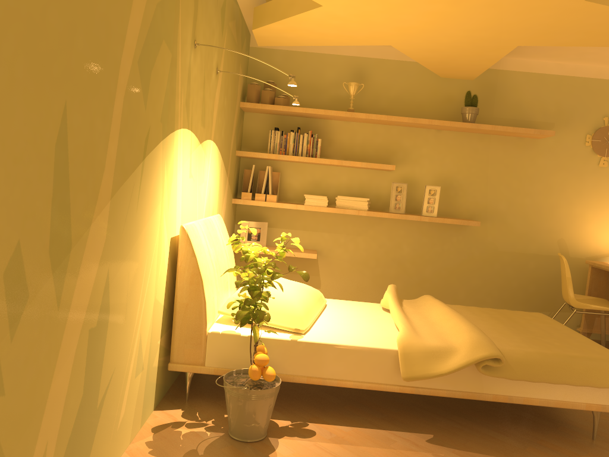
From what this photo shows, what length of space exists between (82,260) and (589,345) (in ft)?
8.50

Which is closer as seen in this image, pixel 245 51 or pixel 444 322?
pixel 444 322

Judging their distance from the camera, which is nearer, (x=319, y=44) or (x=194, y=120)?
(x=194, y=120)

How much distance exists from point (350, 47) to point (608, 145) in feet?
7.91

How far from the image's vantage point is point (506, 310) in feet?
11.6

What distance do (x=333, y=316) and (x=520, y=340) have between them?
1021 millimetres

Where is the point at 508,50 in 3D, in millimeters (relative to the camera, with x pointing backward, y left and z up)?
(-3499, -1355, 1182)

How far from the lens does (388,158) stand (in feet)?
15.3

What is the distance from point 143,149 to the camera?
2.02m

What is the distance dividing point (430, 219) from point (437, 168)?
0.54m

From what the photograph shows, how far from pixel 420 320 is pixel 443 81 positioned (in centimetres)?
245

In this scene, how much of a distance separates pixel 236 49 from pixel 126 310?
8.40ft

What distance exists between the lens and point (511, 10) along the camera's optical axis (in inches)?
110

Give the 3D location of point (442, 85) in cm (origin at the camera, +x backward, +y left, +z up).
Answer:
(-461, -120, 125)

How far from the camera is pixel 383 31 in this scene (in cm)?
334

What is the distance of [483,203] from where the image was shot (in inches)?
185

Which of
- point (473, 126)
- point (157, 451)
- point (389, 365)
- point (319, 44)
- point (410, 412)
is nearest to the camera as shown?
point (157, 451)

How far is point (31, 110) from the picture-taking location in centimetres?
121

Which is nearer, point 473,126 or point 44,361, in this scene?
point 44,361

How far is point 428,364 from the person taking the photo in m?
2.49

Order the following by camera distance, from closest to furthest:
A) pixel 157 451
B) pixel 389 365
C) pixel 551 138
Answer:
pixel 157 451 < pixel 389 365 < pixel 551 138

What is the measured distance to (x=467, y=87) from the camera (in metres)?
4.61

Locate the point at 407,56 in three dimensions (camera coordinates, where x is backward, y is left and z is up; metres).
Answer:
(-4.60, -0.89, 1.50)
